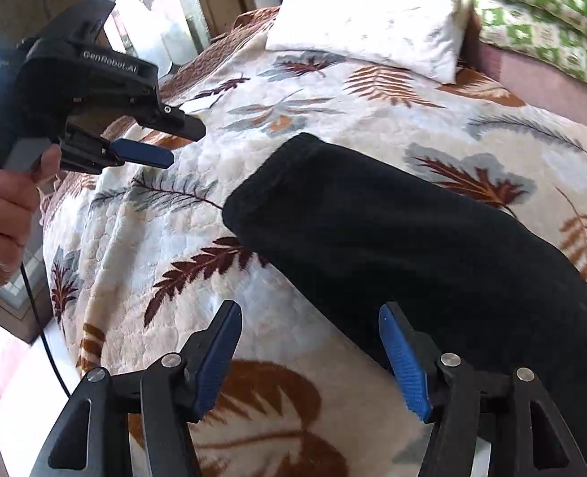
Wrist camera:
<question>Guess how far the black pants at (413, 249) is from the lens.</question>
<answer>About 17.1 cm.</answer>
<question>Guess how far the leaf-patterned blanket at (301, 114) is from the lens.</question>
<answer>About 33.2 cm.</answer>
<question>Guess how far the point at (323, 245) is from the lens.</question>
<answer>About 18.5 cm.</answer>
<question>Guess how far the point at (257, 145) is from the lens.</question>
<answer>About 29.6 cm.</answer>
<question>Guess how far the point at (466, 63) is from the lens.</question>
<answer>About 36.1 cm.</answer>
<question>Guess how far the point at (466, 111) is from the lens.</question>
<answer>About 29.9 cm.</answer>
